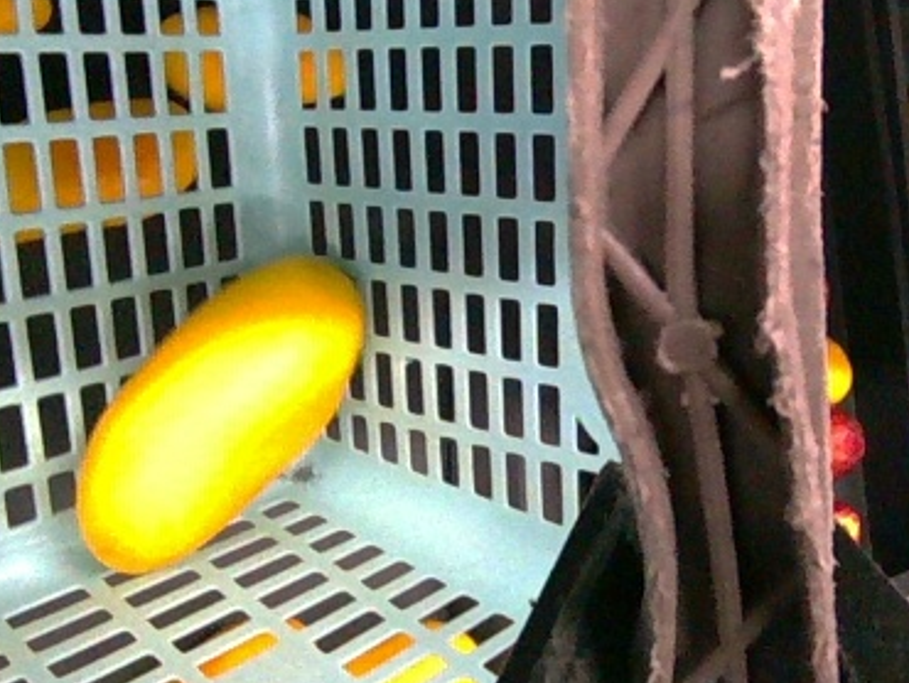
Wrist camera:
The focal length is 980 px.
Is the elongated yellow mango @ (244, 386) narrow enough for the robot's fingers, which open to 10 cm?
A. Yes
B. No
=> A
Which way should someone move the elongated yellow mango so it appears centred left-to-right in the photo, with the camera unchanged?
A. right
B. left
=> A
